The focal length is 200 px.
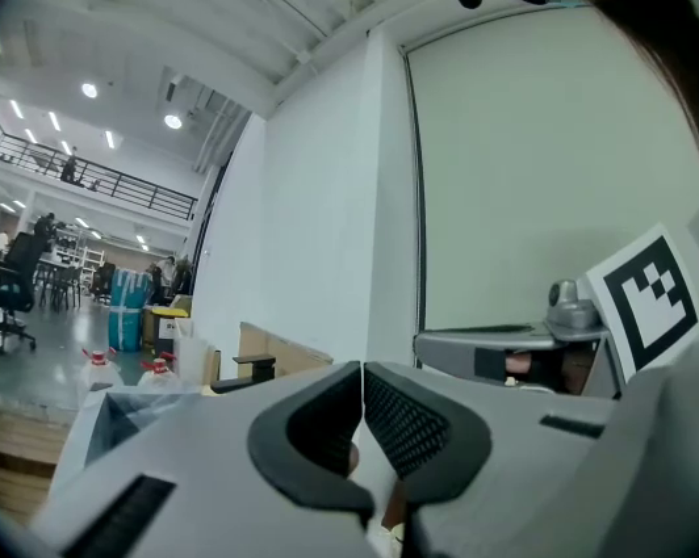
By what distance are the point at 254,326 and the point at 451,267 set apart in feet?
2.475

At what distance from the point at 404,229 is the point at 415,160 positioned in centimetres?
32.3

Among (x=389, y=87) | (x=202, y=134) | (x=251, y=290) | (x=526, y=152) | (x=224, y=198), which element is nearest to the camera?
(x=526, y=152)

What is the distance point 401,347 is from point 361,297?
197 millimetres

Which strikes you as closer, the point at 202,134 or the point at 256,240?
the point at 256,240

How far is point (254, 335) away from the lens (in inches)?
28.75

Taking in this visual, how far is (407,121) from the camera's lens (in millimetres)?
640

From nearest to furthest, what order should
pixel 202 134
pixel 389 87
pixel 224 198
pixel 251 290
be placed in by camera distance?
pixel 389 87
pixel 251 290
pixel 224 198
pixel 202 134

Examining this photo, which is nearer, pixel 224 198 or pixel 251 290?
pixel 251 290

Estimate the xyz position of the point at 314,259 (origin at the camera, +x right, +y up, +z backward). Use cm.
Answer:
(-10.4, 5.8, -58.0)

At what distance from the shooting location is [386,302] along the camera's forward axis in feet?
1.461

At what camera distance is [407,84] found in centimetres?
70.1

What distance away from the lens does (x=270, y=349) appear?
2.053 feet

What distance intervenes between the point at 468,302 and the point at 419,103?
0.867m

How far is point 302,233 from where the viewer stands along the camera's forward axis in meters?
0.655

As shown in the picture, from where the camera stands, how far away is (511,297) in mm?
401

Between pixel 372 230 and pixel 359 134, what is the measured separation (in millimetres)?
343

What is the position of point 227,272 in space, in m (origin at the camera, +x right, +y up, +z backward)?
(-0.789, 0.035, -1.186)

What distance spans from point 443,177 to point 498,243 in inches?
11.26

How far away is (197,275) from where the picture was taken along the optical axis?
2.008 m

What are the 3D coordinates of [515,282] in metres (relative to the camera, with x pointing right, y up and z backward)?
(0.411, -0.015, -0.399)

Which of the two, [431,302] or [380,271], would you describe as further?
[431,302]

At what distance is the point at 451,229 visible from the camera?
0.528 metres
